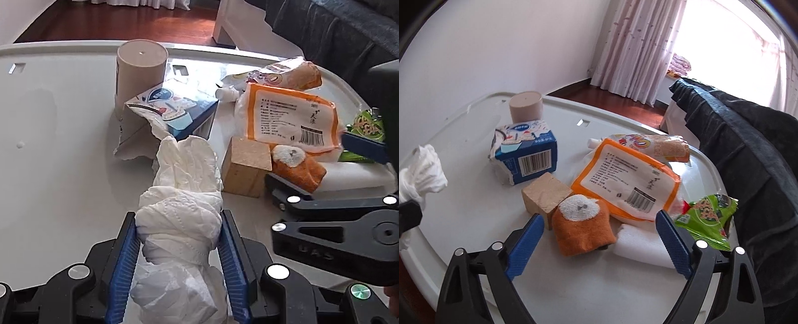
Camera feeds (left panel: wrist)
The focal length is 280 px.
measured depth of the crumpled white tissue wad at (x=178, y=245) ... 10.0 cm
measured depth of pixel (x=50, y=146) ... 22.8 cm
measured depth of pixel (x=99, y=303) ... 6.6 cm
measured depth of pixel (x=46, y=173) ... 20.7 cm
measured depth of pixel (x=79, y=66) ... 32.7 cm
